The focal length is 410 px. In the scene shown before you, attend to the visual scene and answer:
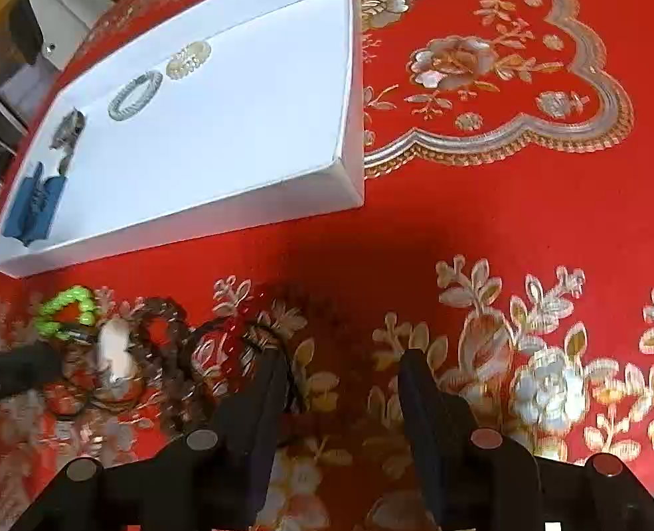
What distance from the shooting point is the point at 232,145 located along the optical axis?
227 mm

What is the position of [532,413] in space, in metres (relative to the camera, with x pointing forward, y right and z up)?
(0.120, 0.069, -0.050)

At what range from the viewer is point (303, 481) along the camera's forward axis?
0.464 feet

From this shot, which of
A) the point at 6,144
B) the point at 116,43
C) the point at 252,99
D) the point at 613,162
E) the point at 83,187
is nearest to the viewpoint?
the point at 613,162

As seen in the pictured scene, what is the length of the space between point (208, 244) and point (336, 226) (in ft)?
0.233

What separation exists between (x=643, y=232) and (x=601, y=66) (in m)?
0.095

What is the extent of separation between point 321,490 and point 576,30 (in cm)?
25.7

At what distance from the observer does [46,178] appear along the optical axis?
310 millimetres

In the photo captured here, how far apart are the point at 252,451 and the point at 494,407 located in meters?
0.087

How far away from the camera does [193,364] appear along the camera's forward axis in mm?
182

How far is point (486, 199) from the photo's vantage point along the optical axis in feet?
0.512

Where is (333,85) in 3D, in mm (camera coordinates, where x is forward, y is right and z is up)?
(214, 3, 100)

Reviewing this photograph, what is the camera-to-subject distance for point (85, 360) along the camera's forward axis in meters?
0.216

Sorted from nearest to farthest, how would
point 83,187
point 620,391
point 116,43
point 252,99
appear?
point 620,391 < point 252,99 < point 83,187 < point 116,43

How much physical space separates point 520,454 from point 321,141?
170 mm

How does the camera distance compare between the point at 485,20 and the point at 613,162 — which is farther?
the point at 485,20

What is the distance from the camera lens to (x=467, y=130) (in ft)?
0.563

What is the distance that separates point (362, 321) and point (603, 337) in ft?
0.301

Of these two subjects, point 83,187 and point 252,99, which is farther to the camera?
point 83,187

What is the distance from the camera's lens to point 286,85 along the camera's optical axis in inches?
9.07

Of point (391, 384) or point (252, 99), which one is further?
point (252, 99)

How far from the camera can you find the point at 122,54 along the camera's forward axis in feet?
1.036

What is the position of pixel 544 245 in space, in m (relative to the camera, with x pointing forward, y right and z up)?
(0.139, 0.082, 0.007)
